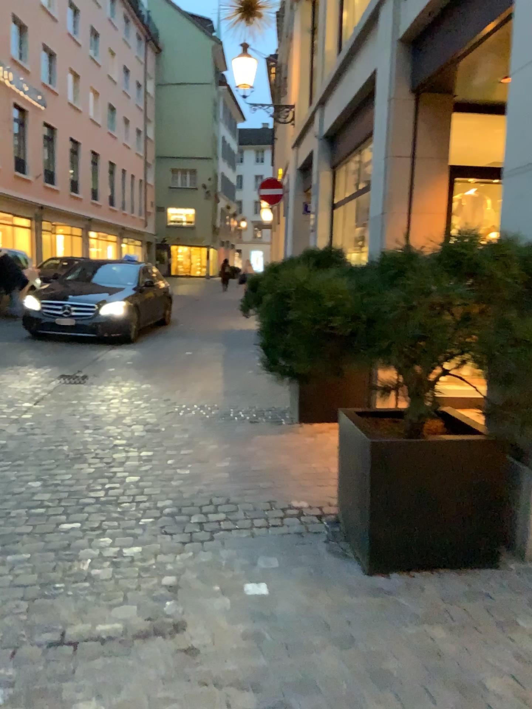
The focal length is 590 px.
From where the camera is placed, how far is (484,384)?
240cm

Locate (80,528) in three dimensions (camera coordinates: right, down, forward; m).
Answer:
(-0.91, 0.90, 2.90)

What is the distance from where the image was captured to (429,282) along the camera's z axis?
228cm

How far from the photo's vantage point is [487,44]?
3.68 metres

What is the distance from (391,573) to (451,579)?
0.25 m

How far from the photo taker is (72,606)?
223cm

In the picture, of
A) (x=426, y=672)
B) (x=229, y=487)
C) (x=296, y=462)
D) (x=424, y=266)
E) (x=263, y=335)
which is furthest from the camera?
(x=296, y=462)

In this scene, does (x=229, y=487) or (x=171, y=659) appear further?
(x=229, y=487)

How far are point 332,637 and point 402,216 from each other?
141 inches

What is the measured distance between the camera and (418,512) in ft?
8.19

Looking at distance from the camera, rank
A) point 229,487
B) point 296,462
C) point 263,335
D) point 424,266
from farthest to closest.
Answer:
point 296,462 > point 229,487 > point 263,335 > point 424,266

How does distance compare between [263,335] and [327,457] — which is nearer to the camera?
[263,335]

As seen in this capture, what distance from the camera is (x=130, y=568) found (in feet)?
8.30

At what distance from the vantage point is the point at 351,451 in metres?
2.68

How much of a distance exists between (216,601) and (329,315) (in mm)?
1193

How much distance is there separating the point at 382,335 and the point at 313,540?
3.81ft

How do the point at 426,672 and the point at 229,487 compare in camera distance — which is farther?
the point at 229,487

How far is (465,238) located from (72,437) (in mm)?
3207

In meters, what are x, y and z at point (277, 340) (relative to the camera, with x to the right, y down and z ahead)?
(0.06, -0.03, 2.67)

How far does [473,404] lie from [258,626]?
1.25 metres

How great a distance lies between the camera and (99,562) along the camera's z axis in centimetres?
257

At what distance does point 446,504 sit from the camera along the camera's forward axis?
250 cm

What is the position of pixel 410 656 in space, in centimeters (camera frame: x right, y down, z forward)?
(49, 104, 197)
